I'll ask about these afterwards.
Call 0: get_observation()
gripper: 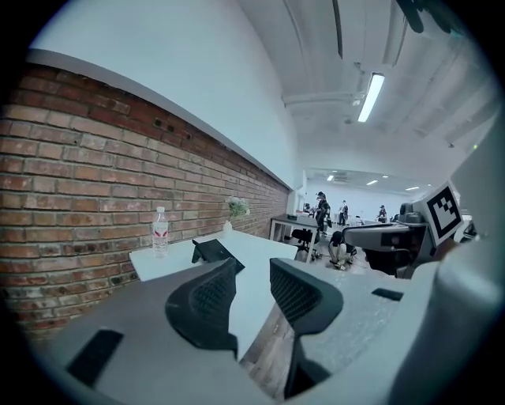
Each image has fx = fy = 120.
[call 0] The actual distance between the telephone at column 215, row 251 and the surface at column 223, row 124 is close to 0.720 metres.
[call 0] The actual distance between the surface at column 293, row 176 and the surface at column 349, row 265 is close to 2.375 metres.
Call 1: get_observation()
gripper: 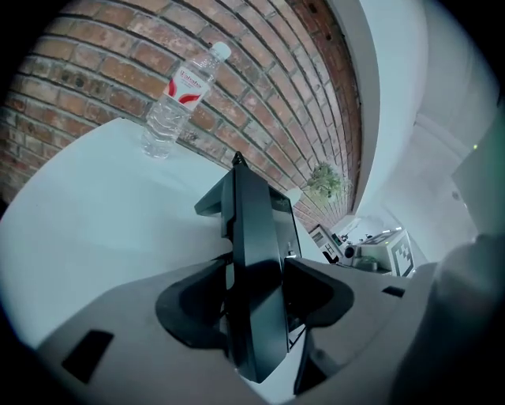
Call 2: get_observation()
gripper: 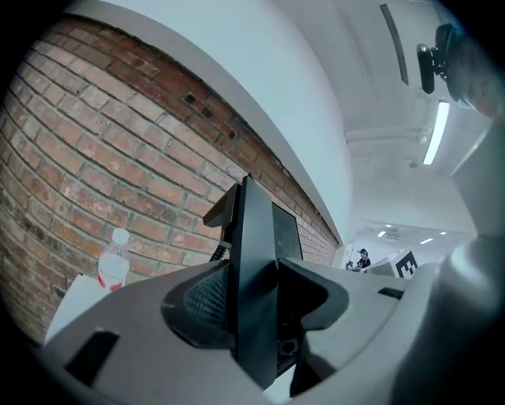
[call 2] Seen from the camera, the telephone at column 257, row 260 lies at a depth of 0.103 metres.
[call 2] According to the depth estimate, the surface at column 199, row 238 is 0.376 metres from the camera.
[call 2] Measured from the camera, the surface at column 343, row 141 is 1.272 metres away.
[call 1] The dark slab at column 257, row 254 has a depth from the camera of 0.086 metres.
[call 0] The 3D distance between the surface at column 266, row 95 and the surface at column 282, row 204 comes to 2.233 metres.
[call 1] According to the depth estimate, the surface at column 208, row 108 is 0.259 metres from the camera.
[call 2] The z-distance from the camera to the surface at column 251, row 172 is 0.503 metres.
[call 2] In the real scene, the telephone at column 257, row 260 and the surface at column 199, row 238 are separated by 0.338 metres, point to point.
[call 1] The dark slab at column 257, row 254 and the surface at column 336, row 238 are 2.068 metres apart.
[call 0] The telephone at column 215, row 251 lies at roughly 0.458 metres from the camera.
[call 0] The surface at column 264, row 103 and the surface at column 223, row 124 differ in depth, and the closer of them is the surface at column 223, row 124.
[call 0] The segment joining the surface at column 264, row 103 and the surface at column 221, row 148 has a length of 0.816 metres.
